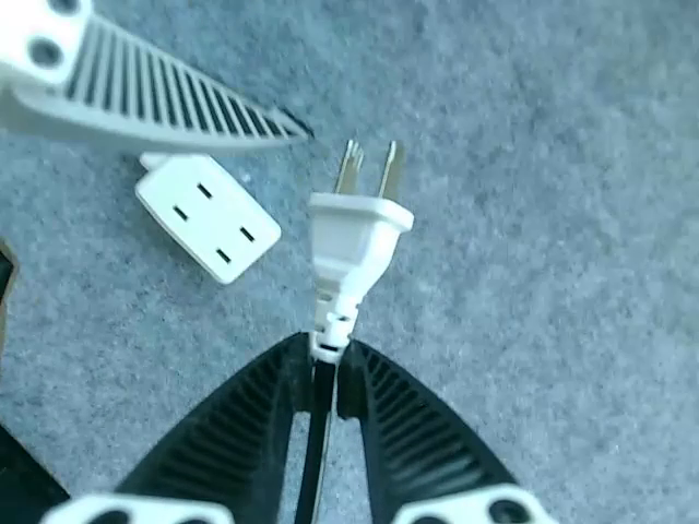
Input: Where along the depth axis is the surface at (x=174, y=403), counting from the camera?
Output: 8.2 inches
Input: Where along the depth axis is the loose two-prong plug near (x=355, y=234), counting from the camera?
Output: 4.7 inches
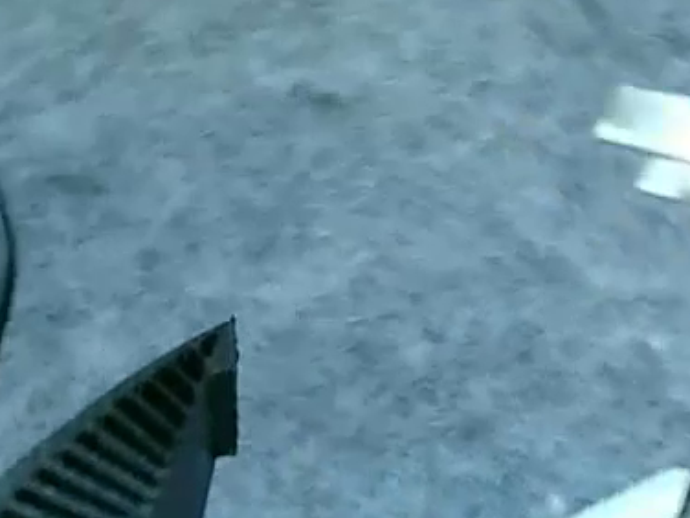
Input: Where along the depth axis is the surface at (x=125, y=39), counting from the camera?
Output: 7.4 inches
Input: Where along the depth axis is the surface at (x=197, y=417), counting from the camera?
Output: 4.4 inches
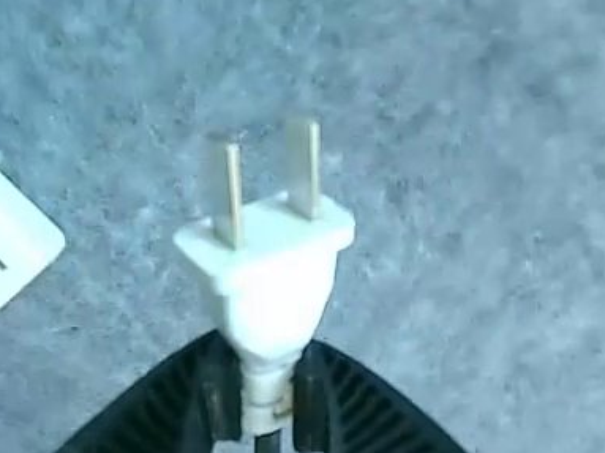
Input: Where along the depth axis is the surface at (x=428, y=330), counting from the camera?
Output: 7.5 inches
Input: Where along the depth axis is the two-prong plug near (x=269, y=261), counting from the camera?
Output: 4.4 inches
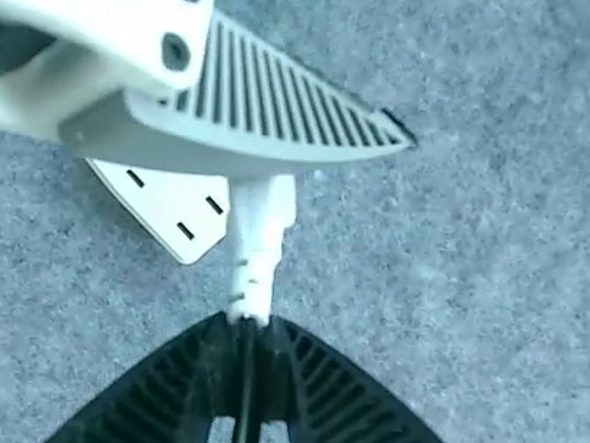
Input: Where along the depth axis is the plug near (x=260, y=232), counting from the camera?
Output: 4.9 inches
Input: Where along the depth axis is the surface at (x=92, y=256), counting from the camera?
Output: 8.6 inches
